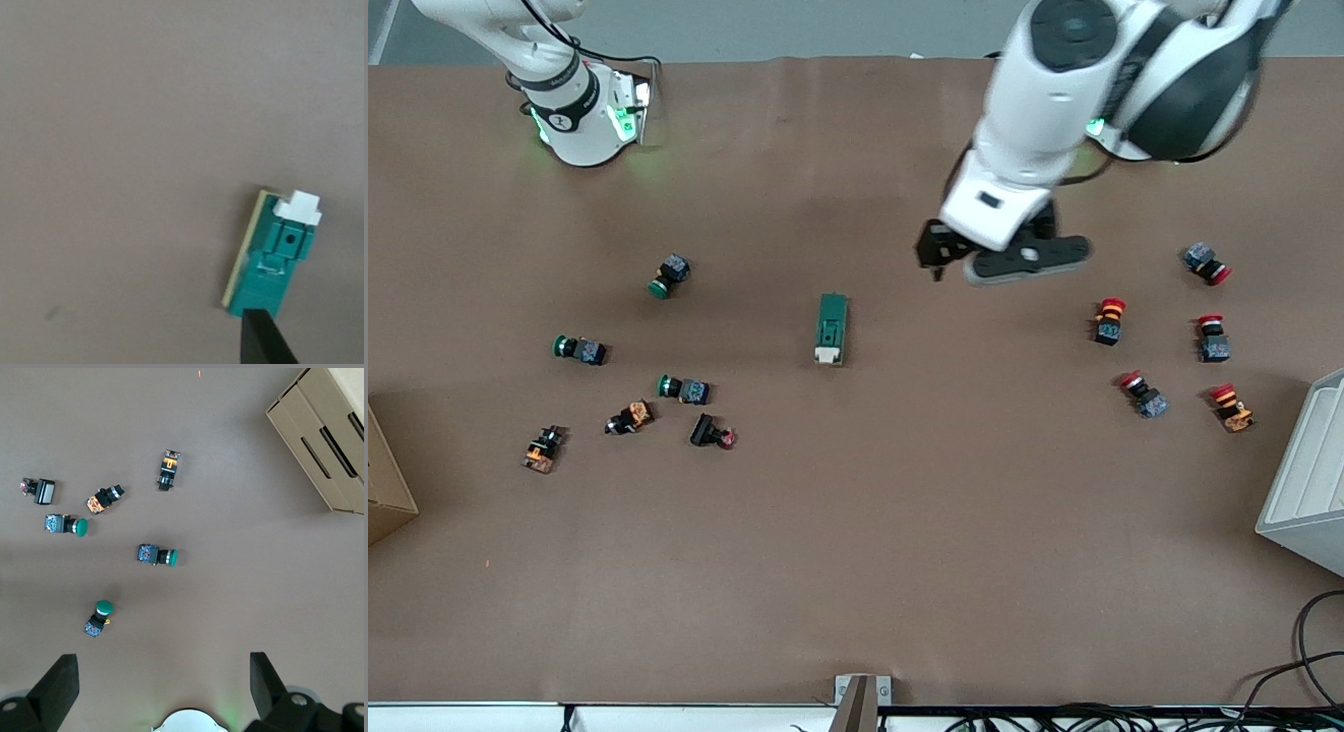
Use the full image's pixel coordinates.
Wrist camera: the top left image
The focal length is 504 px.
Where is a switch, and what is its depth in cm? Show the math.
Position in the image: (276, 257)
Opposite edges: (241, 243), (297, 263)
Size in pixels = √((297 - 241)² + (263 - 243)²) = 59 px
Physical size ≈ 5.4 cm
Distance from the camera = focal length × physical size / size in pixels = 504 × 5.4 / 59 = 46.1 cm
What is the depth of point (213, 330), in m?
0.50
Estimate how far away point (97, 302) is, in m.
0.49
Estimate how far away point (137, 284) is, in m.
0.49
